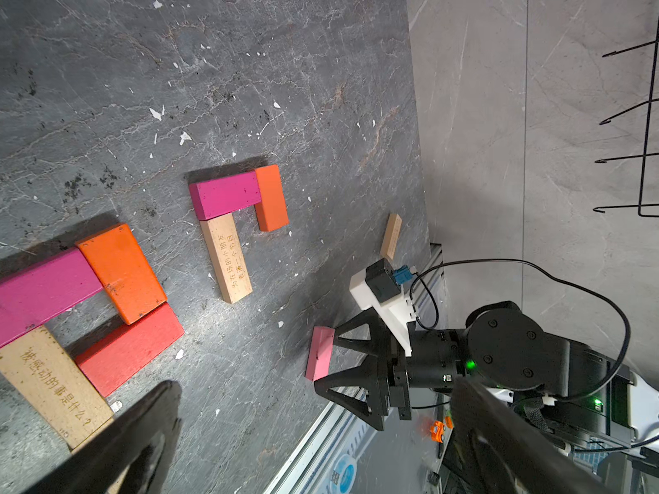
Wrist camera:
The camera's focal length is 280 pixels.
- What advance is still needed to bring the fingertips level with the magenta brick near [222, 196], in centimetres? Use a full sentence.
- The axial distance from the jaws to the magenta brick near [222, 196] is 16.5cm.
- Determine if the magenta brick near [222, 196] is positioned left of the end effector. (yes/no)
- Yes
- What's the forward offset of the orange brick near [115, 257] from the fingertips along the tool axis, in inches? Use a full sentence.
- Projected onto the approach axis, the distance from the fingertips to the orange brick near [115, 257] comes to 3.7in.
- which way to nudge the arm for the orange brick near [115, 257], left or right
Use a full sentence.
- With respect to the fingers, the orange brick near [115, 257] is located on the left.
